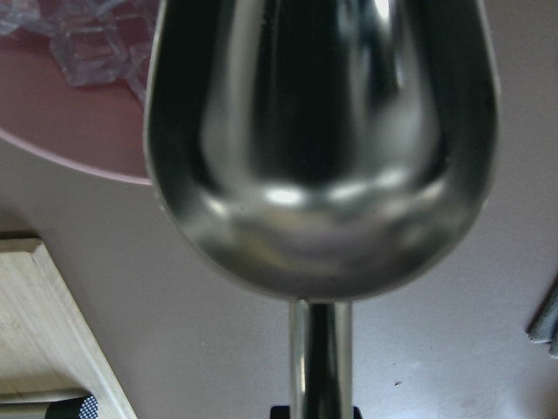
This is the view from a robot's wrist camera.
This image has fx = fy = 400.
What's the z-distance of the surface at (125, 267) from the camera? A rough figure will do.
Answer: ~12 inches
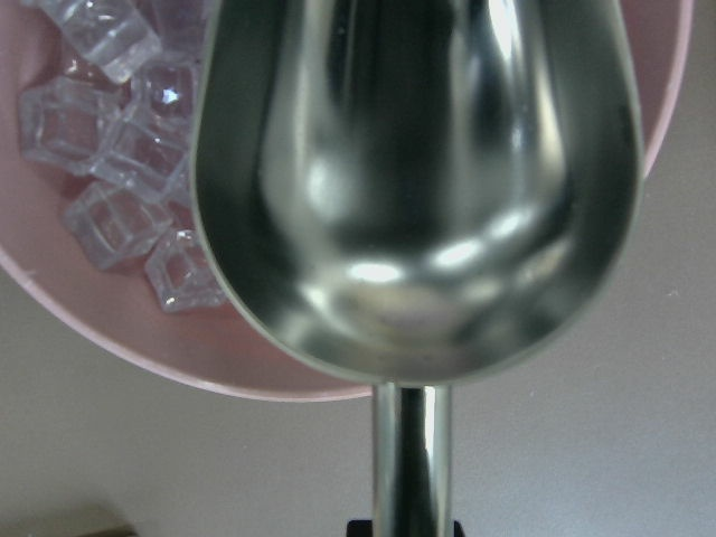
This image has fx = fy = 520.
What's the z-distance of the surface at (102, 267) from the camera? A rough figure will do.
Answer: ~7 inches
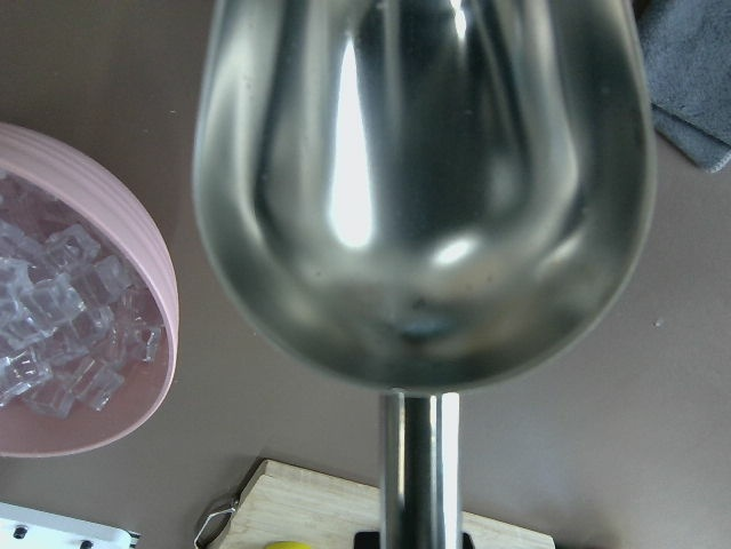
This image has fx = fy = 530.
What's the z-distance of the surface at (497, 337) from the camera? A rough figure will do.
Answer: ~4 inches
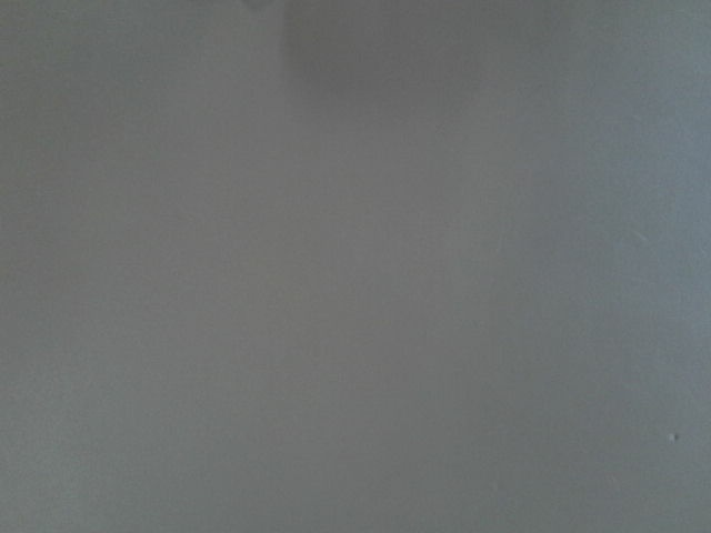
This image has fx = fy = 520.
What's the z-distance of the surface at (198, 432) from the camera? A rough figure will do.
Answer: ~12 inches
